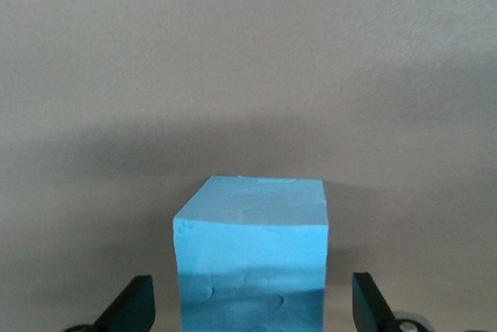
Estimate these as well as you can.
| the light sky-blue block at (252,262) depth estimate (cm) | 12.5 |
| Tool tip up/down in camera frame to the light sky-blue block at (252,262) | up |
